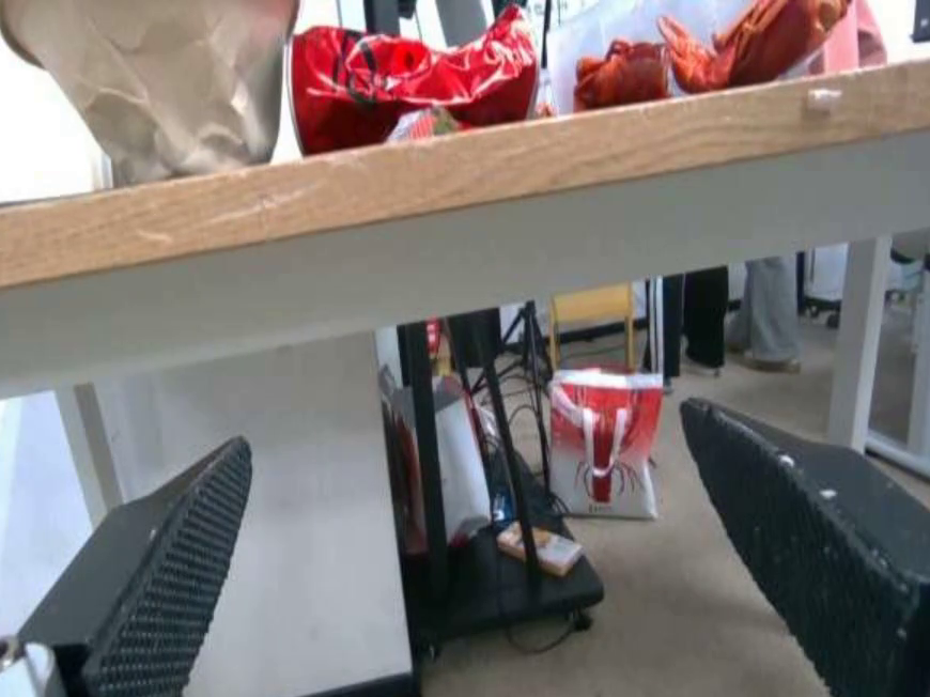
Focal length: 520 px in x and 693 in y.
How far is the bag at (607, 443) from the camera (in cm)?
135.4
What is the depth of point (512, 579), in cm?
117.5
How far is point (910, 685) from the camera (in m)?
0.070
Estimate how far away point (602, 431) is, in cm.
140.6
